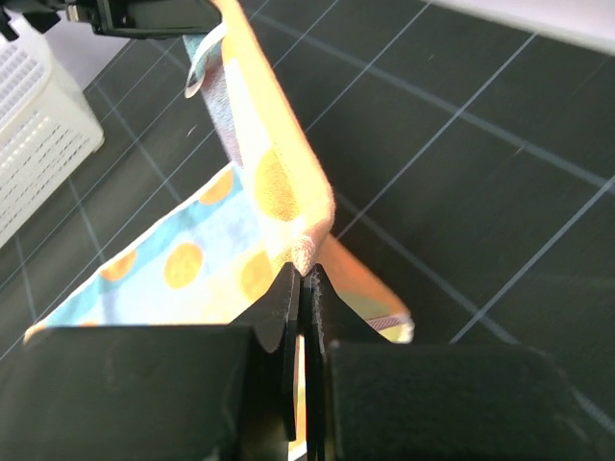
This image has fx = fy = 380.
distant one of the spot at (x=148, y=304), the spot at (x=600, y=281): The spot at (x=148, y=304).
distant one of the spot at (x=129, y=81), the spot at (x=484, y=195): The spot at (x=129, y=81).
distant one of the spot at (x=273, y=17), the spot at (x=529, y=83): The spot at (x=273, y=17).
camera range to the spot at (x=522, y=43): 282 mm.
Distance (the spot at (x=529, y=83), the spot at (x=484, y=195)): 93 mm.
3D dist the spot at (x=522, y=43) to the spot at (x=129, y=81): 503 mm.
